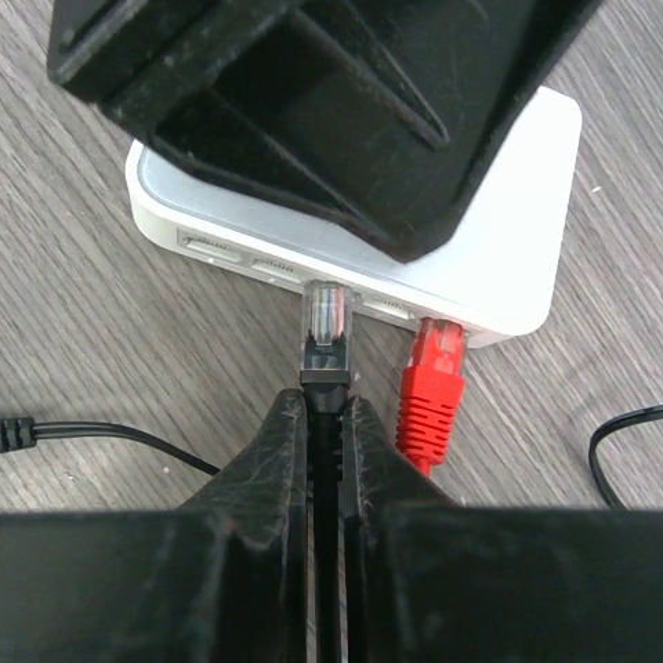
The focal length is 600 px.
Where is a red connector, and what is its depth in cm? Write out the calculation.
Position in the image: (431, 380)
Endpoints: (401, 388), (457, 403)
Span in the image = sqrt((457 - 401)^2 + (403 - 388)^2) = 58 px
Physical span ≈ 1.4 cm
Depth = focal length * physical span / span in the image = 600 * 1.4 / 58 = 14.5 cm
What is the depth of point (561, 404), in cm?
17.2
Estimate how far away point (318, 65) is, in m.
0.079
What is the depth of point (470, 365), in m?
0.166
